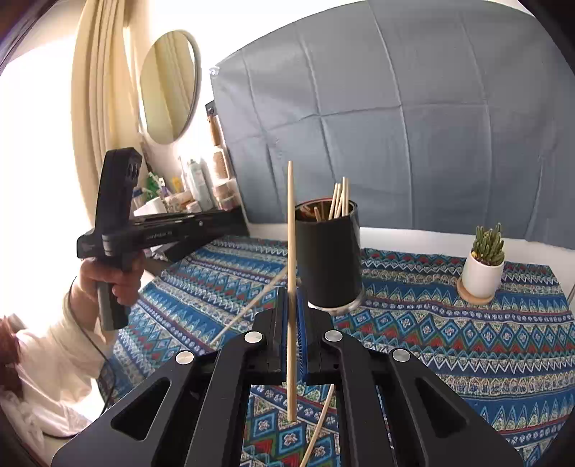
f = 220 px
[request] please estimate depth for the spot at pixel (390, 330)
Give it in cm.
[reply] 27.8 centimetres
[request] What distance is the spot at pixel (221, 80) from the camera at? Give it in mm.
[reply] 589 millimetres
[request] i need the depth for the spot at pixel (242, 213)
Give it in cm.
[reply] 83.4 centimetres
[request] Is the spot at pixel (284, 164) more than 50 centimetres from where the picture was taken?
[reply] yes
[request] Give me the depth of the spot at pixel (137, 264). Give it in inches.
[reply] 7.9 inches
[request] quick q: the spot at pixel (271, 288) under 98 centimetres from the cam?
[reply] yes
